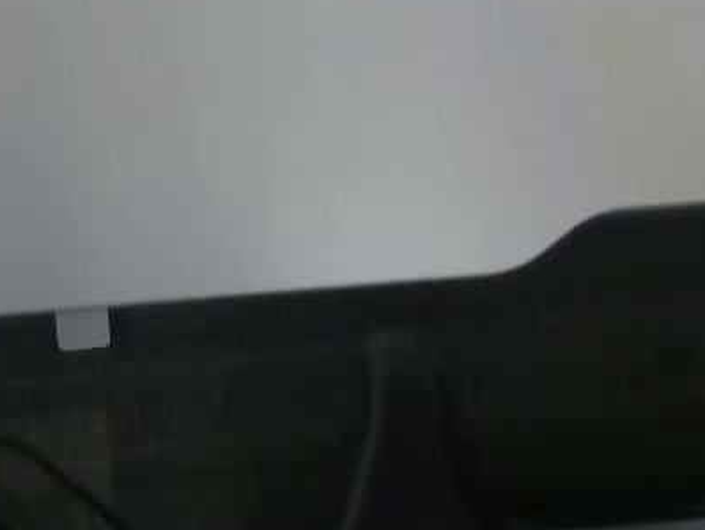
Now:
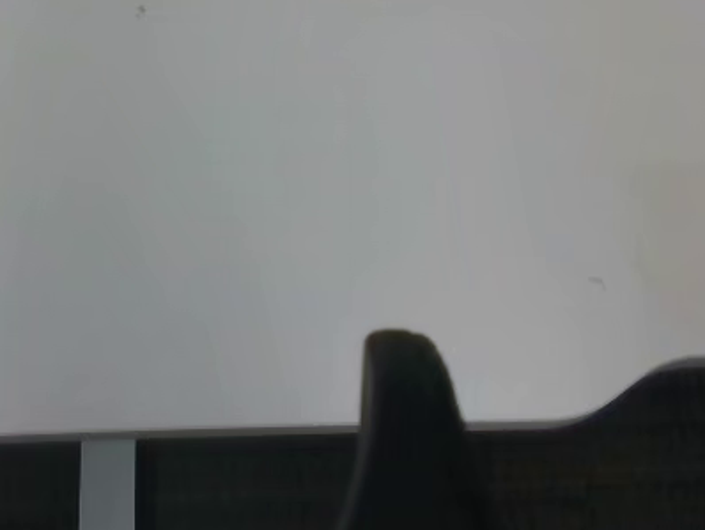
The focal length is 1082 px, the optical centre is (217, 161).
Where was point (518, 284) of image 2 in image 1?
[461, 145]
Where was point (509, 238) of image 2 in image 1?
[453, 99]
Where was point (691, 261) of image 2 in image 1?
[626, 112]
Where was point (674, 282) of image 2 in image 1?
[608, 135]
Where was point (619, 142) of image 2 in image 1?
out of view
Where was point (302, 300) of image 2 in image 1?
[255, 173]
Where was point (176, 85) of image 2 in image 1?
out of view
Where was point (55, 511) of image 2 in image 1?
hidden
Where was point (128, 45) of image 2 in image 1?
out of view
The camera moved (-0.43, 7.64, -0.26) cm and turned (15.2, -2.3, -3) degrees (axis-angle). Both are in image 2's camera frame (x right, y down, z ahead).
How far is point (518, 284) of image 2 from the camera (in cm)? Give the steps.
In image 1: (461, 145)
Lens distortion: small
Without the rotation = (461, 145) rotated by (-15.2, 2.3, 3) degrees = (509, 454)
Parallax in y = 454 - 284 = 170 px
Pixels from centre = 454 - 161 = 293 px
Depth = (focal length * move down - pixels from centre * move ahead) / parallax = (1082 * 7.64 - 293 * (-0.26)) / 170 = (8266.48 - (-76.18)) / 170 = 8342.66 / 170 = 49.1 cm
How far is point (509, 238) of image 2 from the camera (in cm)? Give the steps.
In image 1: (453, 99)
Lens distortion: small
Without the rotation = (453, 99) rotated by (-15.2, 2.3, 3) degrees = (500, 404)
Parallax in y = 404 - 238 = 166 px
Pixels from centre = 404 - 161 = 243 px
Depth = (focal length * move down - pixels from centre * move ahead) / parallax = (1082 * 7.64 - 243 * (-0.26)) / 166 = (8266.48 - (-63.18)) / 166 = 8329.66 / 166 = 50.2 cm
